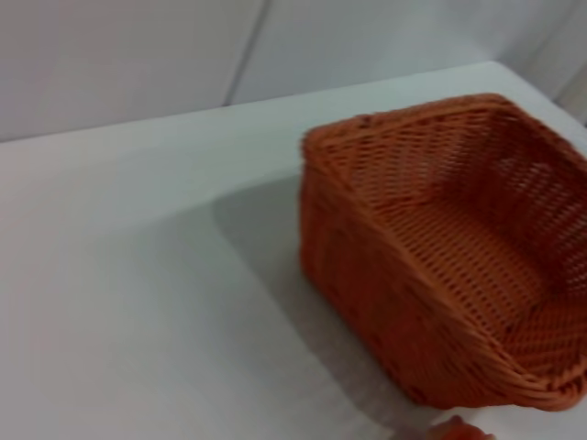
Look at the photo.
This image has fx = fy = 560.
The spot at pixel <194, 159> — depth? 18.2 inches from the camera.
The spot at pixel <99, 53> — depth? 14.9 inches from the camera.
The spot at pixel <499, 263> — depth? 19.3 inches from the camera.
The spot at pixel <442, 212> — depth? 20.3 inches from the camera.
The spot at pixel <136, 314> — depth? 13.4 inches from the camera.
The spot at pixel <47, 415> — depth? 11.2 inches from the camera.
